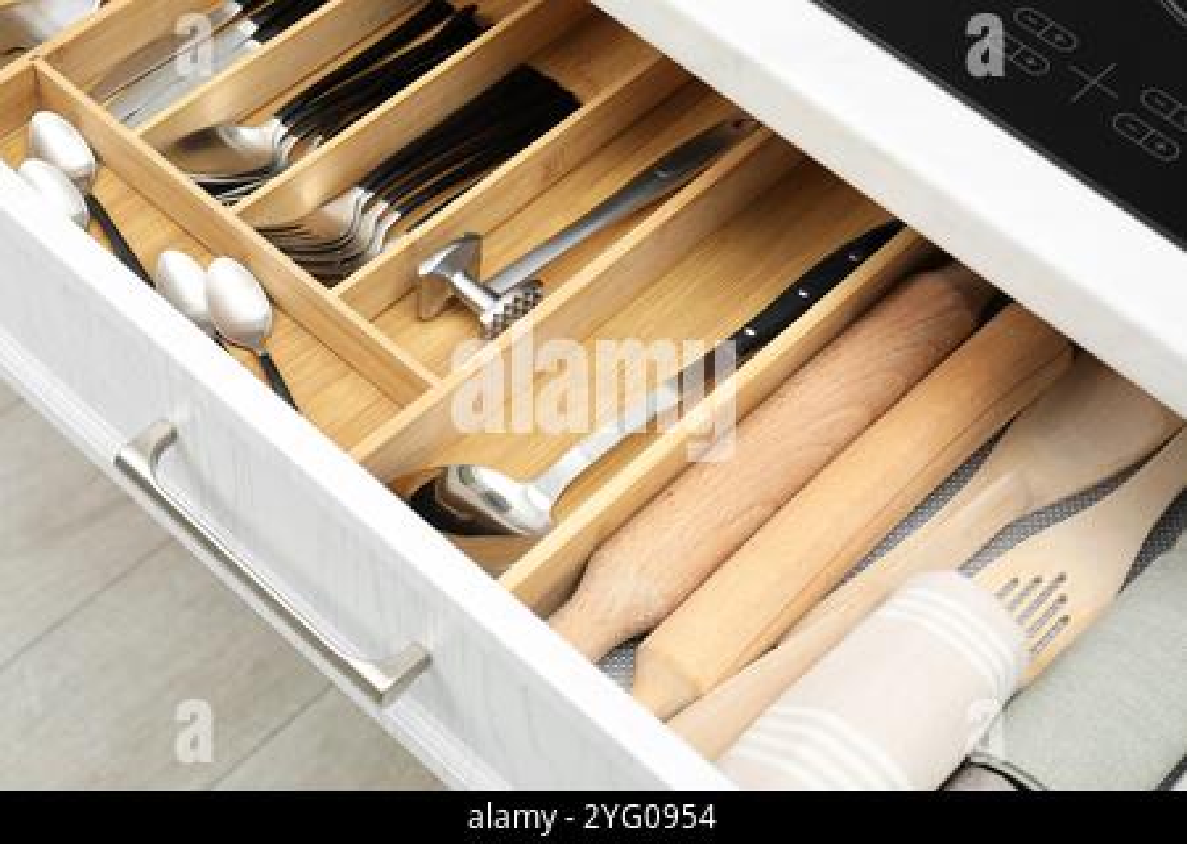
Determine whether the folded cloth at pixel (890, 697) is narrower than 0.05 metres. Return a boolean.
False
